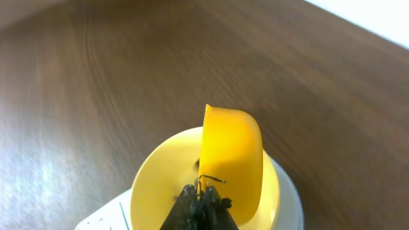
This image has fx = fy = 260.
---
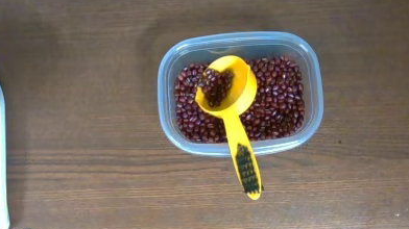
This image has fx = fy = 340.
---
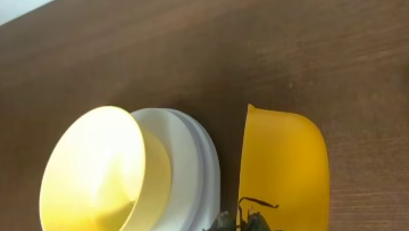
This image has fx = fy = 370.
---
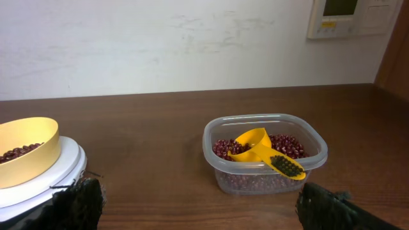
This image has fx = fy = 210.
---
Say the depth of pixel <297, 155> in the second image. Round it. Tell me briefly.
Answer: Close to 39 centimeters.
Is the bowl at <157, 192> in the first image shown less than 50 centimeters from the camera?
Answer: yes
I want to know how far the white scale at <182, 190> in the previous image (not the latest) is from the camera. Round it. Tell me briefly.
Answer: Around 31 centimeters.
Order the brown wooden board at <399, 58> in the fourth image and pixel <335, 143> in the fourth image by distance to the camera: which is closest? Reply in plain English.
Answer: Pixel <335, 143> in the fourth image, by the look of it.
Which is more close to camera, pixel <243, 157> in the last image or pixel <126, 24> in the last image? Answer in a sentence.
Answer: The closer one is pixel <243, 157> in the last image.
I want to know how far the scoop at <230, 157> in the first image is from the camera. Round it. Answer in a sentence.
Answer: It's 12 centimeters away.
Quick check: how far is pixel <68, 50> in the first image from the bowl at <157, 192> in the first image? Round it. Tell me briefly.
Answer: 47 centimeters
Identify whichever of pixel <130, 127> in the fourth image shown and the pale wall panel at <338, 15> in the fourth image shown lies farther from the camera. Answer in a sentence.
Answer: The pale wall panel at <338, 15> in the fourth image shown is further.
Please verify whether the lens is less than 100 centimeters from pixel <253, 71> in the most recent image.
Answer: yes
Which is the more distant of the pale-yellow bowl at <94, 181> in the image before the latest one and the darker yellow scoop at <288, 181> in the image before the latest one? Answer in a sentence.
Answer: I think the pale-yellow bowl.
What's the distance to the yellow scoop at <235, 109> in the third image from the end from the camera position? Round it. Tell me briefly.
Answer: Around 33 centimeters.
